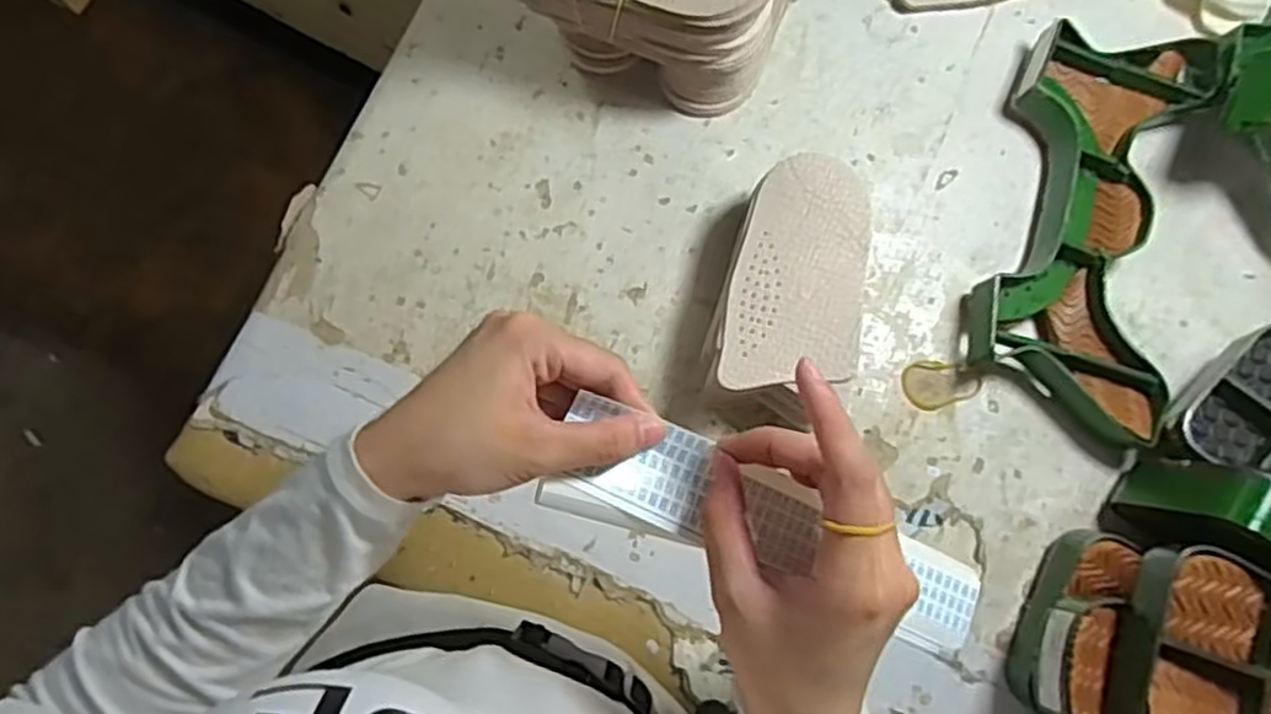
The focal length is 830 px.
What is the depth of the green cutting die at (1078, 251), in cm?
53.1
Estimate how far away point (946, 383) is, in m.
0.521
